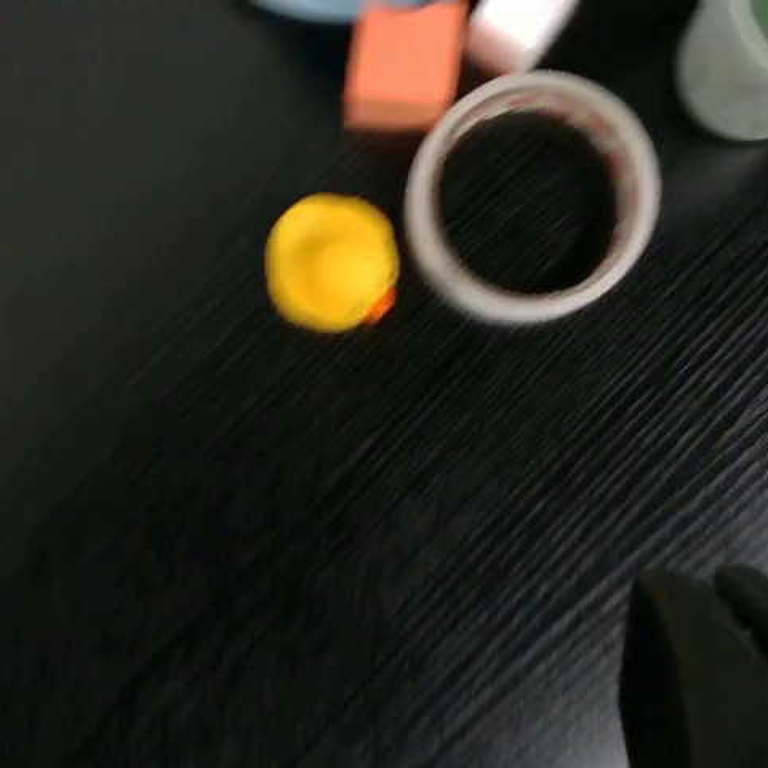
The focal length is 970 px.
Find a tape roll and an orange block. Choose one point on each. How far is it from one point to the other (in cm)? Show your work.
Tape roll: pixel (564, 96), depth ≈ 39.2 cm
Orange block: pixel (407, 48), depth ≈ 37.7 cm
Offset across the image ≈ 6.5 cm
Depth offset = 39.2 − 37.7 = 1.5 cm
Straight-line distance = √(offset across the image² + depth offset²) = √(6.5² + 1.5²) = 6.7 cm
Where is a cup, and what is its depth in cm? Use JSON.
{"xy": [759, 64], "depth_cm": 34.0}
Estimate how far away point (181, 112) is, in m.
0.399
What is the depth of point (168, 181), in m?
0.396
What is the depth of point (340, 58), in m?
0.402
